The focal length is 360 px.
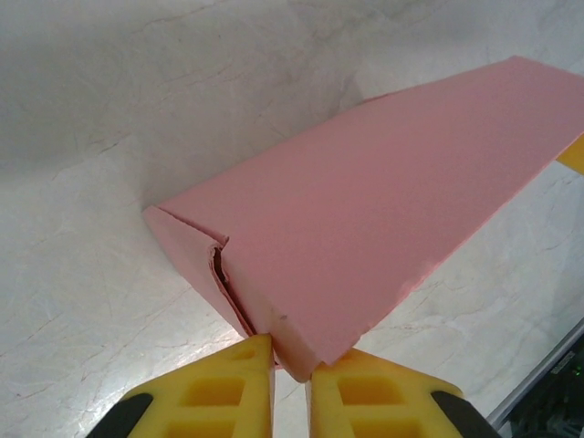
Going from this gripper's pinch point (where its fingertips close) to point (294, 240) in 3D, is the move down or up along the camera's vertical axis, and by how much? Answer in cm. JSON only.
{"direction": "up", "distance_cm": 3.0}

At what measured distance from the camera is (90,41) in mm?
159

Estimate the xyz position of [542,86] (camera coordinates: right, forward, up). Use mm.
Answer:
(96, 133, 50)

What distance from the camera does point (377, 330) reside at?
0.261 m

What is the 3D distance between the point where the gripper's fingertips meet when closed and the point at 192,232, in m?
0.050

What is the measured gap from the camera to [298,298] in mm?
81

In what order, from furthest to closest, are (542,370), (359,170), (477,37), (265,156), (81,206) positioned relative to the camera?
(542,370), (477,37), (265,156), (81,206), (359,170)

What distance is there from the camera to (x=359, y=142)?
5.13 inches

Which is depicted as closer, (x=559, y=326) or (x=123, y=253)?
(x=123, y=253)

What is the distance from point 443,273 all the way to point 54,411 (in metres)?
0.272

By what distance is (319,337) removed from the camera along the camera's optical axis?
0.245 feet

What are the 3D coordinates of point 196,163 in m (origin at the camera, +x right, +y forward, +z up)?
(-0.047, 0.187, 0.029)

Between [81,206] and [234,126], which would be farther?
[234,126]

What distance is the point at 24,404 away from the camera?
6.26 inches

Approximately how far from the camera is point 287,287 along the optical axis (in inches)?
3.27

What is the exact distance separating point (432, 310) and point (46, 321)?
26.3cm

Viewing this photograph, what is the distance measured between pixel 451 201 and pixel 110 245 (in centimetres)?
14.9

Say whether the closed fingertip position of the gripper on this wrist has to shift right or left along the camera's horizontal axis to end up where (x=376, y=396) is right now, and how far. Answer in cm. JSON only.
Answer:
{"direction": "right", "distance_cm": 1.7}

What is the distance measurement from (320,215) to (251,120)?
0.118 m

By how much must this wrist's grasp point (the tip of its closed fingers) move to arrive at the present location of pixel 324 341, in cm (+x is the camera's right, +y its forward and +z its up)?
(0.7, -1.9, 1.0)

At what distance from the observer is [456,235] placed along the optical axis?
89 mm

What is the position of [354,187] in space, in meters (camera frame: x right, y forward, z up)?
(0.020, 0.105, 0.010)

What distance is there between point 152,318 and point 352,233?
0.133 metres

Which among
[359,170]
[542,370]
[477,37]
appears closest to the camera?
[359,170]

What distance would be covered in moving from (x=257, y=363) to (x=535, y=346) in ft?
1.378

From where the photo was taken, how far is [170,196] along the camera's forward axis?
0.181m

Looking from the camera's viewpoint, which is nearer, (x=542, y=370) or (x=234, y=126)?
(x=234, y=126)
